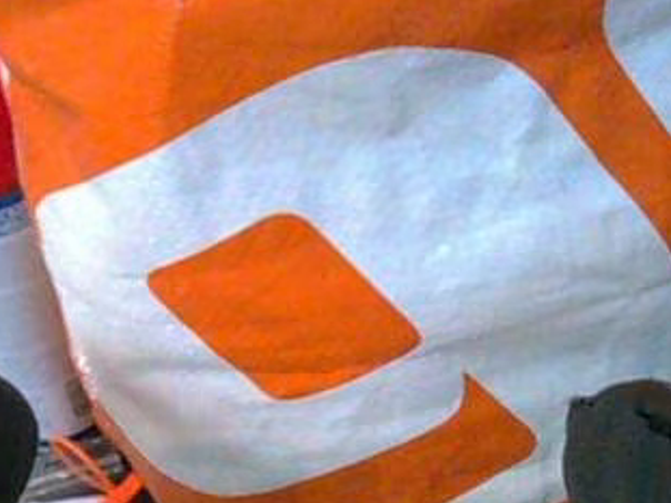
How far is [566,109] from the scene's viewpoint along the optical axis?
24.5cm

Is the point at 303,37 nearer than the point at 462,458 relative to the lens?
Yes

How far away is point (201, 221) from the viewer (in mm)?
241

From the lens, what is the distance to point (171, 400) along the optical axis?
0.27 meters

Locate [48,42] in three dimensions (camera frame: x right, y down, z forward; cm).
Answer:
(-7.7, -5.6, 23.3)

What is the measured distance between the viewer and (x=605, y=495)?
9.2 cm

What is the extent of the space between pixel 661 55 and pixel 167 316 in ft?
0.49

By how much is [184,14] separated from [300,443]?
134 millimetres

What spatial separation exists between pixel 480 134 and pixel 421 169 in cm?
1.7

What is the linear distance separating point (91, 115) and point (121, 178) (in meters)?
0.02

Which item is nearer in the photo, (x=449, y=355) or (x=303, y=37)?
(x=303, y=37)

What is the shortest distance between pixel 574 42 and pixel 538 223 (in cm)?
4.9

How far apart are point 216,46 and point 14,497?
0.498ft

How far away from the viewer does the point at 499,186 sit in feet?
0.82

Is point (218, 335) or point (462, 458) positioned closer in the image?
point (218, 335)

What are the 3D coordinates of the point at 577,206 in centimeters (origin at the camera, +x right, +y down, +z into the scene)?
(6.7, -1.2, 25.8)

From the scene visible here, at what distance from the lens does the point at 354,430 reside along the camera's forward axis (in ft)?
0.89

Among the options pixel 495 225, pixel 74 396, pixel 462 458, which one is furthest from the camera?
pixel 74 396

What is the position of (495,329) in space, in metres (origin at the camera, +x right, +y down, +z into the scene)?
(0.047, 0.024, 0.268)

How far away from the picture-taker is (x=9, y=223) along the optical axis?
0.35 meters

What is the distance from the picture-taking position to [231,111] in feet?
0.75

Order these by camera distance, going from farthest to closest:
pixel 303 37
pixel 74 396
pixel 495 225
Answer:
1. pixel 74 396
2. pixel 495 225
3. pixel 303 37

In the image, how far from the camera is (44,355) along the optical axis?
387 mm
